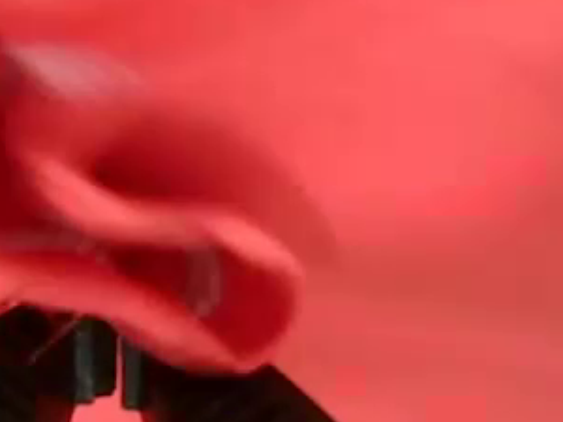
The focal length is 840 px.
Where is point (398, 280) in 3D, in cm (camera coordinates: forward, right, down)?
(13.6, 1.8, 1.1)

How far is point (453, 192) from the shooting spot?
4.96 inches

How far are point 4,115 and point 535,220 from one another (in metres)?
0.078

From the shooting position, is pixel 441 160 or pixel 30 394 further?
pixel 441 160

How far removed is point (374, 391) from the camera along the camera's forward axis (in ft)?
0.504

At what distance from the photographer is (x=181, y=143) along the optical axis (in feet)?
0.395

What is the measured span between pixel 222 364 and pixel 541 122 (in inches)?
2.13

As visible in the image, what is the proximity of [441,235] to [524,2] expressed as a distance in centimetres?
3.7

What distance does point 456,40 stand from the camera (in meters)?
0.113

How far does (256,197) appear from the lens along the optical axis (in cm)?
12.7

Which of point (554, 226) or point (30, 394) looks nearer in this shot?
point (30, 394)

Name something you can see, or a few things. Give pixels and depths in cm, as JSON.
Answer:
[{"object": "red cloth shirt", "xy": [456, 81], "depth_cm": 11.6}]

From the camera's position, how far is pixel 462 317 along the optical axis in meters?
0.142

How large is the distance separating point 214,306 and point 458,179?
1.57 inches

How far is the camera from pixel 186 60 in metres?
0.113

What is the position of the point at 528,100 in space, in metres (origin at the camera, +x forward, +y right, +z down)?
(0.118, 0.033, -0.015)

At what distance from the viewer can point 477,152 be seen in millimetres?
122
